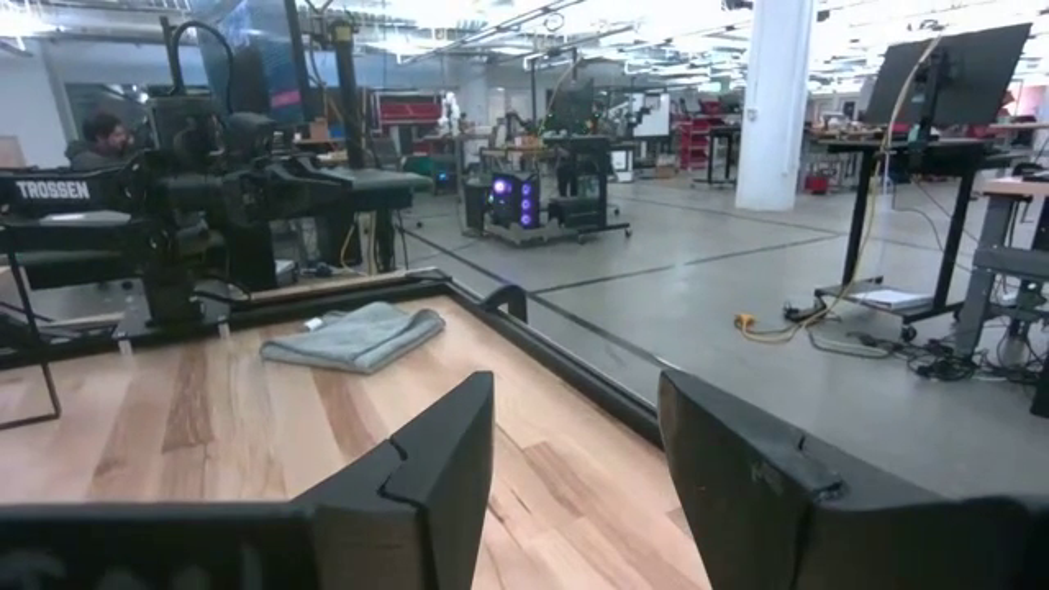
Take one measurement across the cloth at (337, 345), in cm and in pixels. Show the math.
Real span ≈ 19.9 cm
Opposite edges: (276, 360), (443, 321)
Span in the image = √((443 − 276)² + (360 − 321)²) = 171 px
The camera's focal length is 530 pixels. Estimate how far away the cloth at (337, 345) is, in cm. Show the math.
Distance = focal length × real span ÷ span in the image = 530 × 19.9 ÷ 171 = 61.7 cm
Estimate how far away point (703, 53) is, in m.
5.713
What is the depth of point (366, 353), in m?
0.587
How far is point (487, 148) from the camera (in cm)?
505.4
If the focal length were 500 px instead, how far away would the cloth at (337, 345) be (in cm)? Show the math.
Distance = focal length × real span ÷ span in the image = 500 × 19.9 ÷ 171 = 58.2 cm
